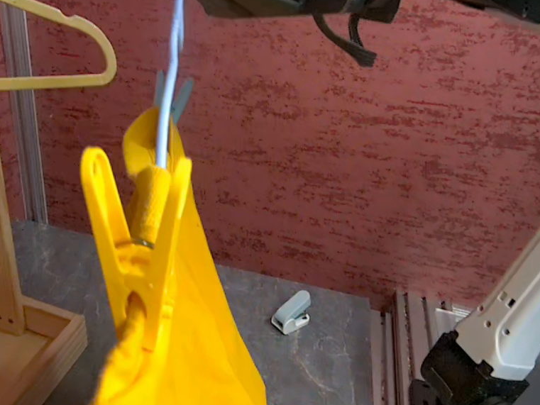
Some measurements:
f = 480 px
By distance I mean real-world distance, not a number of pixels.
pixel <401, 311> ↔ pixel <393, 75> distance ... 0.356 meters.
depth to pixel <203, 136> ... 0.850 meters.
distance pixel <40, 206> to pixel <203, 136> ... 0.391 meters.
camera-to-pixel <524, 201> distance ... 0.819 meters.
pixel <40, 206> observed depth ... 0.943 meters.
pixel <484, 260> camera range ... 0.865 meters.
